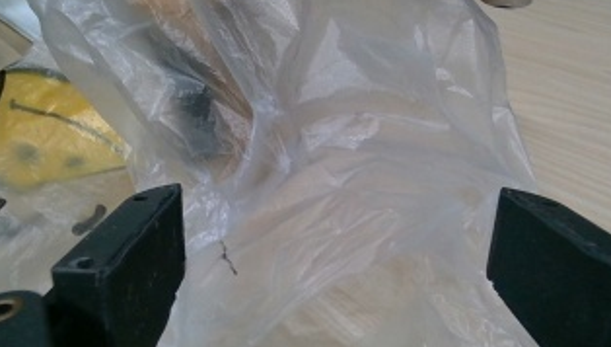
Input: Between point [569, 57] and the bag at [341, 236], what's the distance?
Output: 10.4 inches
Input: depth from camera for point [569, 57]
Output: 13.5 inches
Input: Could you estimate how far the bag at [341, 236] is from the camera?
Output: 8.4 inches
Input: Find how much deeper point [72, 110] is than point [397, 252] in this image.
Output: 1.5 inches
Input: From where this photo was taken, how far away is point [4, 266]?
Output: 8.8 inches
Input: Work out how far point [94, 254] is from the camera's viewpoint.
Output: 2.6 inches
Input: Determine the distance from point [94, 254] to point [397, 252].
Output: 6.5 inches
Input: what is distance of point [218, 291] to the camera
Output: 7.9 inches
